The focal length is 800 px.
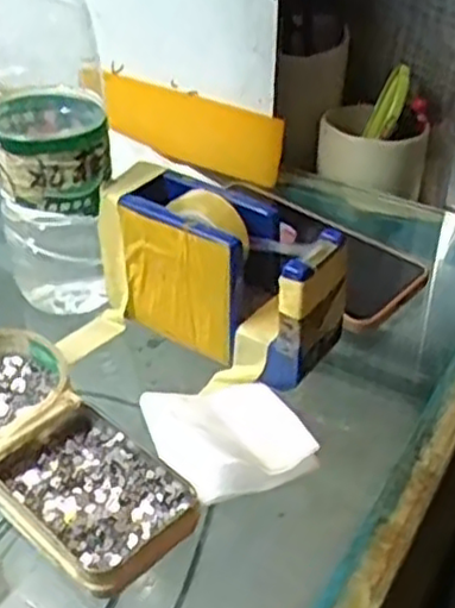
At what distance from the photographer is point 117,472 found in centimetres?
37.4

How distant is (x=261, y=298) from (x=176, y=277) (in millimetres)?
49

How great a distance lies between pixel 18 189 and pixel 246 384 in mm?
158

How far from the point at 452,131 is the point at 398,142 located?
6.4cm

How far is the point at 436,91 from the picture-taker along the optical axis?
658 mm

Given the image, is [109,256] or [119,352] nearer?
[109,256]

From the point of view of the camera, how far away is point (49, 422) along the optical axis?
0.386m

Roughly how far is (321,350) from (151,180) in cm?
13.3

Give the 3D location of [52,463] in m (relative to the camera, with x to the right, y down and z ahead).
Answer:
(-0.083, 0.076, 0.381)

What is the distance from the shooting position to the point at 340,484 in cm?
63.1

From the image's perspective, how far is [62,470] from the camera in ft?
1.236

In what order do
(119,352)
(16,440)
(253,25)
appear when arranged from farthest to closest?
1. (119,352)
2. (253,25)
3. (16,440)

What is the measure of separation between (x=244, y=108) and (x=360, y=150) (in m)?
0.093

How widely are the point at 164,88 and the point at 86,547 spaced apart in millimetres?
396

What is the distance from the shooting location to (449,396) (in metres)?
0.430

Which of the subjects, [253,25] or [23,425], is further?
[253,25]

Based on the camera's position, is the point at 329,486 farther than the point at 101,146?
Yes

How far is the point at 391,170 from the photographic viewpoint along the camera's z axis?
0.598m

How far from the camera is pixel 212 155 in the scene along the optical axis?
2.088 feet

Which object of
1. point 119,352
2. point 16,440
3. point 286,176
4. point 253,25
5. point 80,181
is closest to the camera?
point 16,440

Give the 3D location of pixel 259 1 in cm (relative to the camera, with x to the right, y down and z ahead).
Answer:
(2.2, -20.6, 54.6)

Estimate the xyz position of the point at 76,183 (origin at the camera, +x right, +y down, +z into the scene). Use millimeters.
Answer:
(-79, -63, 423)

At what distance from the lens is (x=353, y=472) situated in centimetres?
63.2
